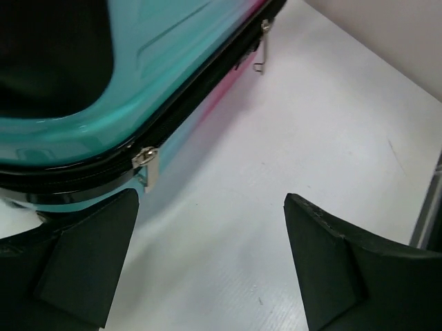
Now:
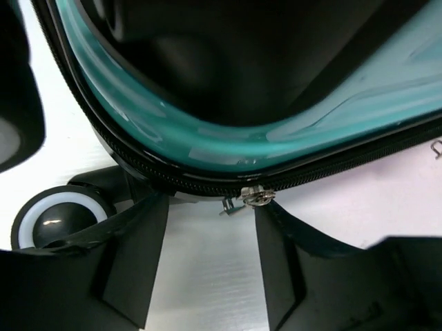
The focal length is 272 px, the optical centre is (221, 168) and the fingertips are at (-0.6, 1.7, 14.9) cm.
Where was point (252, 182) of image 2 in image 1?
[134, 147]
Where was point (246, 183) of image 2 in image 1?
[130, 150]
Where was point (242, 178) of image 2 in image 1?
[122, 147]
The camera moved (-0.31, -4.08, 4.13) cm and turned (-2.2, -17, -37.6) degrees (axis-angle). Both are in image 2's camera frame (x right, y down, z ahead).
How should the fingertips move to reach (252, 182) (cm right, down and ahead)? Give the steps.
Same point in image 1: (134, 147)
Lens distortion: small
With the camera's turn undone = (134, 147) rotated by (2.2, 17, 37.6) degrees = (245, 116)
Disparity in y = 116 - 182 = -66 px
Pixels from centre = 116 - 168 = -52 px
Depth = (focal length × move down - pixels from centre × move ahead) / disparity = (272 × (-4.08) - (-52) × 4.13) / (-66) = (-1109.76 - (-214.76)) / (-66) = -895 / (-66) = 13.6 cm
Right of the camera = (x - centre x) × depth / focal length = (252 - 221) × 13.6 / 272 = 1.5 cm
Down from the camera = (y - centre y) × depth / focal length = (182 - 168) × 13.6 / 272 = 0.7 cm
From the fingertips = (right, down, depth) - fingertips = (1.5, 0.7, 13.6) - (-0.6, 1.7, 14.9) = (2.1, -1.0, -1.3) cm
Between the fingers? maybe
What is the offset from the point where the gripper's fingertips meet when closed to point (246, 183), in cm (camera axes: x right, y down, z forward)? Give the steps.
Same point in image 1: (130, 150)
Lens distortion: small
With the camera's turn undone = (130, 150) rotated by (2.2, 17, 37.6) degrees = (240, 116)
Disparity in y = 116 - 183 = -67 px
Pixels from centre = 116 - 168 = -52 px
Depth = (focal length × move down - pixels from centre × move ahead) / disparity = (272 × (-4.08) - (-52) × 4.13) / (-67) = (-1109.76 - (-214.76)) / (-67) = -895 / (-67) = 13.4 cm
Right of the camera = (x - centre x) × depth / focal length = (246 - 221) × 13.4 / 272 = 1.2 cm
Down from the camera = (y - centre y) × depth / focal length = (183 - 168) × 13.4 / 272 = 0.7 cm
From the fingertips = (right, down, depth) - fingertips = (1.2, 0.7, 13.4) - (-0.6, 1.7, 14.9) = (1.8, -1.0, -1.5) cm
Between the fingers? maybe
